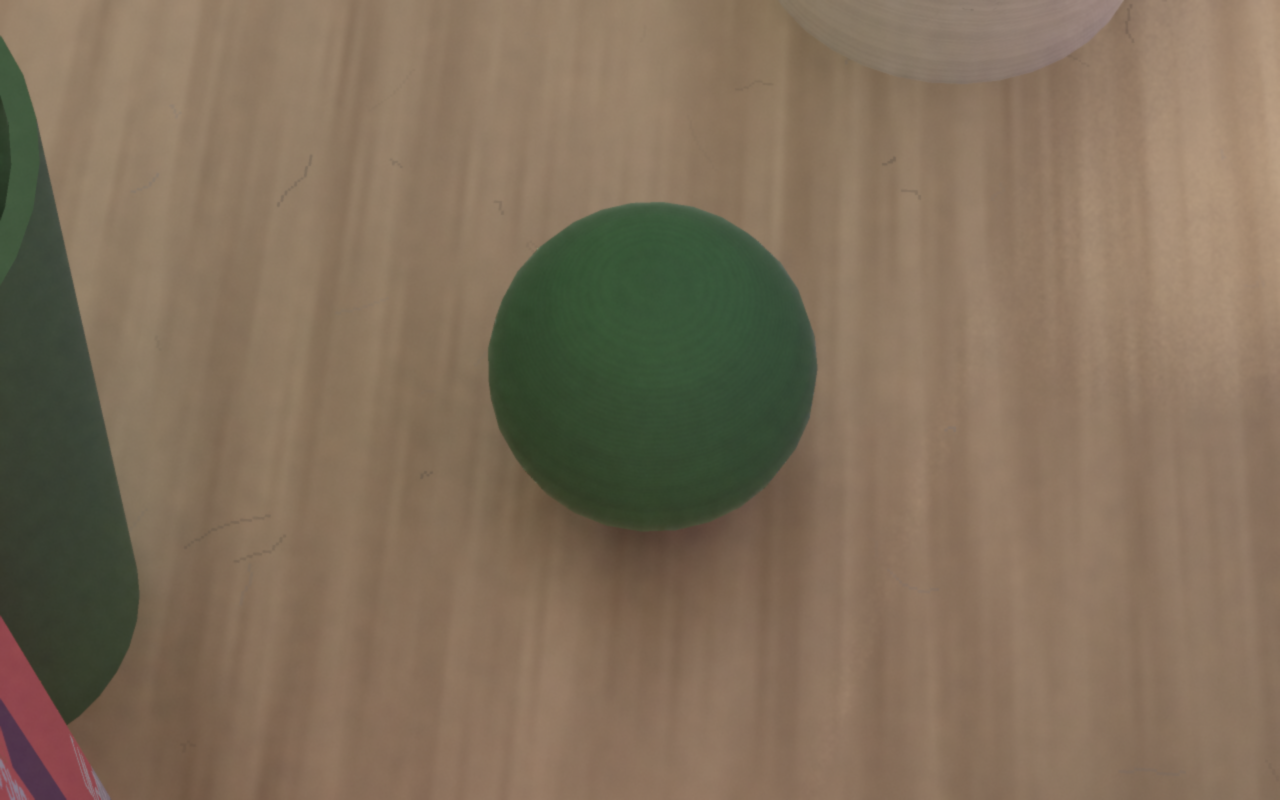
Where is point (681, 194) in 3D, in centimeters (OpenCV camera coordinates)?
(0.7, -3.3, 38.4)

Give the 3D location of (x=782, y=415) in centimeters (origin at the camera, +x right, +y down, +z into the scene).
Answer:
(2.0, 0.2, 32.7)

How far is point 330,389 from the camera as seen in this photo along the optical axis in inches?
14.42

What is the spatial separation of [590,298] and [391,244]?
0.068 m

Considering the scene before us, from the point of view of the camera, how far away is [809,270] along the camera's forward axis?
37.7 cm

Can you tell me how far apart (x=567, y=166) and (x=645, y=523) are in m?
0.079

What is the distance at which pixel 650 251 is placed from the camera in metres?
0.323

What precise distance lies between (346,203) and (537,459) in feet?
0.246

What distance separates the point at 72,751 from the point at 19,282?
50 millimetres

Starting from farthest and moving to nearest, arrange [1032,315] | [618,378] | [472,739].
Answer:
1. [1032,315]
2. [472,739]
3. [618,378]

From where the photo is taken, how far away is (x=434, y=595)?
0.350 m

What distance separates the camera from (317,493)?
35.8 centimetres

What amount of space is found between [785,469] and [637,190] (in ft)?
0.183

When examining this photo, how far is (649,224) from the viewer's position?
327 mm

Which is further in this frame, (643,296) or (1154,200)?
(1154,200)

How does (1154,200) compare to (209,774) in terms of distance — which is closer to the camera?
(209,774)

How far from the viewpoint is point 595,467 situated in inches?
12.73

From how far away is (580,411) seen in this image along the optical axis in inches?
12.61

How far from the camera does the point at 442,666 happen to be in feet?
1.130

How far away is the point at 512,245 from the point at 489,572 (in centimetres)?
5.8

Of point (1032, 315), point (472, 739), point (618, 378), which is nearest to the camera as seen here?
point (618, 378)

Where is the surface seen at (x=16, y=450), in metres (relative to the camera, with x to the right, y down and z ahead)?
(-0.071, 0.006, 0.269)

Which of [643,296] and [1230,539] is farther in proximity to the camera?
[1230,539]
